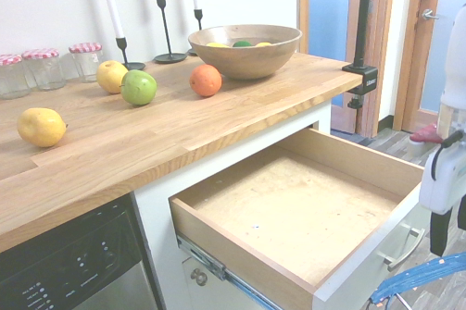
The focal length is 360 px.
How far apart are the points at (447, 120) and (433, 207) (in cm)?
11.4
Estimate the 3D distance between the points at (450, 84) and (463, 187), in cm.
13.5
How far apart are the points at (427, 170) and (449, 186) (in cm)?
3.1
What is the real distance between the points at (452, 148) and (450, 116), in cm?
4.3
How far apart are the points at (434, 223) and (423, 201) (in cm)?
6.9
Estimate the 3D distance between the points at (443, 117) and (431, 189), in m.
0.10
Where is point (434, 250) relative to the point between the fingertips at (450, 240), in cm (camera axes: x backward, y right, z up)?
3.0, -3.8, -0.8
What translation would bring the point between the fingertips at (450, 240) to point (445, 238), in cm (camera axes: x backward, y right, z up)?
5.5, -3.2, 1.6
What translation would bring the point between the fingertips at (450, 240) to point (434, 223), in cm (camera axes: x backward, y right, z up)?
5.2, -4.7, 3.6
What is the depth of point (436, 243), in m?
0.52
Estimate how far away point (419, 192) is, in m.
0.46
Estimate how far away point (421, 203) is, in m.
0.46
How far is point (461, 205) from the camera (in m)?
0.57
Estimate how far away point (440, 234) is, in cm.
50.5
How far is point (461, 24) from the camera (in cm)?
42.5
